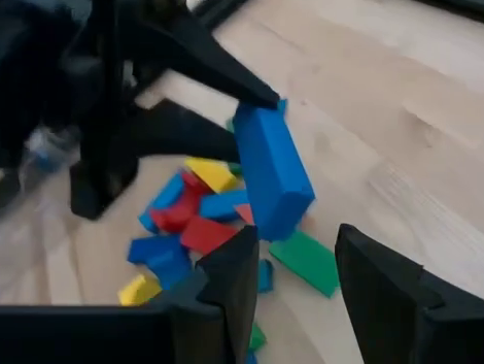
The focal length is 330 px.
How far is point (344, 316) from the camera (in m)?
0.238
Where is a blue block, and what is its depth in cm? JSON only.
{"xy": [279, 187], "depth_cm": 13.2}
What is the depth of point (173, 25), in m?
0.161
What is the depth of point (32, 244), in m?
0.456
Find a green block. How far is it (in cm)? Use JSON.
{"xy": [306, 257], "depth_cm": 25.8}
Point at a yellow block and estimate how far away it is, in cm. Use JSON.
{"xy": [210, 169], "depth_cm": 34.9}
